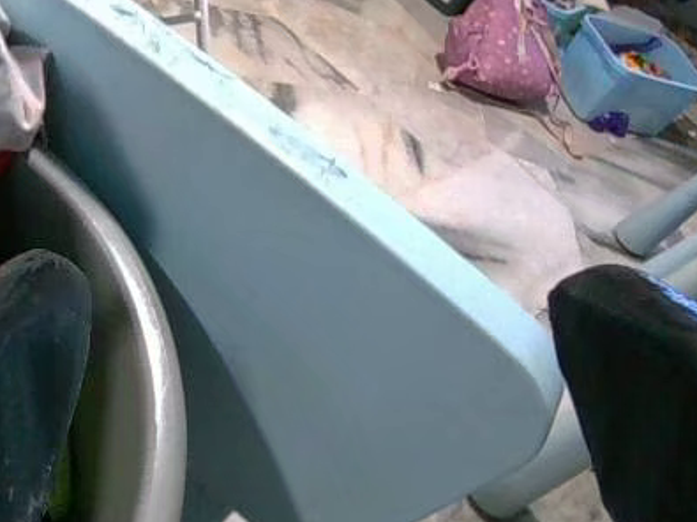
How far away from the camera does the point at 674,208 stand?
1.504 meters

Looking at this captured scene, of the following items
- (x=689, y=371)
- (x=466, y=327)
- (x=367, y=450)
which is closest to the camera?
(x=689, y=371)

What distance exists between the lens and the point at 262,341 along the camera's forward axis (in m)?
0.319

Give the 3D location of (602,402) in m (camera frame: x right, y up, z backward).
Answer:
(0.032, -0.018, -0.095)

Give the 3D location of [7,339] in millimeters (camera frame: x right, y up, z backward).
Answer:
(-36, -8, -71)

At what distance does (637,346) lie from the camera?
0.282 ft

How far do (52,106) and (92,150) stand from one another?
0.028 m

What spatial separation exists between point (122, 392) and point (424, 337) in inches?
4.82

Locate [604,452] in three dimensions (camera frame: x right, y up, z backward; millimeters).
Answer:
(32, -25, -96)

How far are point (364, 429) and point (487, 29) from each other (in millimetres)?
1502

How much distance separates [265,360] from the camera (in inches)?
12.77

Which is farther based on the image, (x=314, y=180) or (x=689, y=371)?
(x=314, y=180)

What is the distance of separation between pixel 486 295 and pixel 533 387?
0.124 feet

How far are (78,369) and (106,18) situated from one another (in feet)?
0.761

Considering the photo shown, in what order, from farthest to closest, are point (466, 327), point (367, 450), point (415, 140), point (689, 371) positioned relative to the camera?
1. point (415, 140)
2. point (367, 450)
3. point (466, 327)
4. point (689, 371)

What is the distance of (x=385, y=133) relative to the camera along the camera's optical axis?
1.480 meters

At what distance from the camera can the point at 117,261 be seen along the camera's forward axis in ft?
0.937

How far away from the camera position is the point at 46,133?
317 mm

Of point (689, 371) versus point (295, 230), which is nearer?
point (689, 371)

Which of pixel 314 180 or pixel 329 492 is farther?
pixel 329 492

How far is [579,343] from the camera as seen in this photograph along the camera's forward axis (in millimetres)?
101

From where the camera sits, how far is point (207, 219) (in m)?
0.301

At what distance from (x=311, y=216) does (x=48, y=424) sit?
7.90 inches
